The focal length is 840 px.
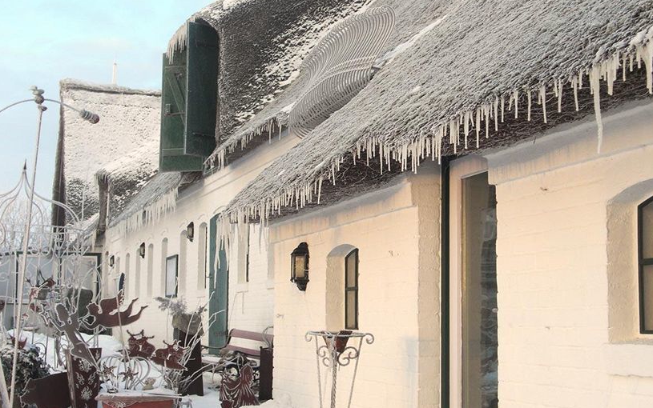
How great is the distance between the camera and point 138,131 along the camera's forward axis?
27.0 metres

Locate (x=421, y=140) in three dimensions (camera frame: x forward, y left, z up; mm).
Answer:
(4648, -525, 351)

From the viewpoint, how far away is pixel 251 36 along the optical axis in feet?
43.8

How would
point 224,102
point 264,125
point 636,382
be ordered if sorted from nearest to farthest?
1. point 636,382
2. point 264,125
3. point 224,102

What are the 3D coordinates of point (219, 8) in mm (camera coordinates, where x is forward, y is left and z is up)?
(13535, 1694, 3115)

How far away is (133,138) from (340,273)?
65.9 ft

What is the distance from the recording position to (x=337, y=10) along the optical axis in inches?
526

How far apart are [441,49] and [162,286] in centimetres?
1270

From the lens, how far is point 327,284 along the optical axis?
7.65 metres

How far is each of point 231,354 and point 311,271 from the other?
14.7 ft

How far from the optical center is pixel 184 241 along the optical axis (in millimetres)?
16248

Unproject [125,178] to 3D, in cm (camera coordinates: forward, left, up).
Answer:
(2039, 482, 62)

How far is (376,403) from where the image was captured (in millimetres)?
6547

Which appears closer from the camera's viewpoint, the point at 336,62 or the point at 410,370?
the point at 410,370

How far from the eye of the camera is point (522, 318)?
4.88 m

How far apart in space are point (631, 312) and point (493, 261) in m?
1.65

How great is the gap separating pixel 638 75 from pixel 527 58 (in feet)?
1.89

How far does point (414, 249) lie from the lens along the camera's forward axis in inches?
239

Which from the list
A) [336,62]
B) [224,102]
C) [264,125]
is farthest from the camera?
[224,102]

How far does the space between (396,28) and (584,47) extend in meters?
5.72

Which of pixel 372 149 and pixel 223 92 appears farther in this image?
pixel 223 92

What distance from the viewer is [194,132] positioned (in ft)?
45.2

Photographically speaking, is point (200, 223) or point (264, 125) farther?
point (200, 223)
